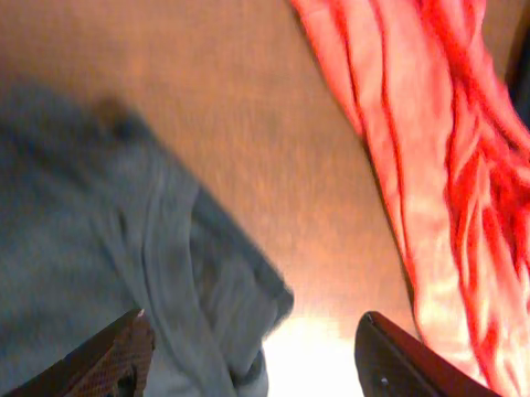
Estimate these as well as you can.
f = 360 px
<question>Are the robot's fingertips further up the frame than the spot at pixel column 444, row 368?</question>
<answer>Yes.</answer>
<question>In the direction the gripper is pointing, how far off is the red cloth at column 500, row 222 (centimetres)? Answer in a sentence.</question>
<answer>The approach-axis offset between the TCP and the red cloth at column 500, row 222 is 19.2 cm.</answer>
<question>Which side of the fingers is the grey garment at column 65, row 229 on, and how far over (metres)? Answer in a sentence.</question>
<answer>I need to move sideways to line up with the grey garment at column 65, row 229, and the move is 0.104 m to the left.</answer>
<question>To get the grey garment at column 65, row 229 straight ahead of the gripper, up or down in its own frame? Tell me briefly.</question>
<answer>Move down.</answer>
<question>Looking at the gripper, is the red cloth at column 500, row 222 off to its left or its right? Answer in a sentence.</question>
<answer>In this image, the red cloth at column 500, row 222 sits on the gripper's right.</answer>
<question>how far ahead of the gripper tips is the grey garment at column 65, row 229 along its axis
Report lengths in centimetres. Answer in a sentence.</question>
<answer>The fingertips would come level with the grey garment at column 65, row 229 after a forward move of 9.9 cm.</answer>
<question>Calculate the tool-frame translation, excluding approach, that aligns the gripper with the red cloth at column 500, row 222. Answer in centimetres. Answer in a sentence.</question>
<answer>Move the gripper 20.6 cm to the right and 7.1 cm down.</answer>
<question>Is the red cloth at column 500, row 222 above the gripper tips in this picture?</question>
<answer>Yes.</answer>
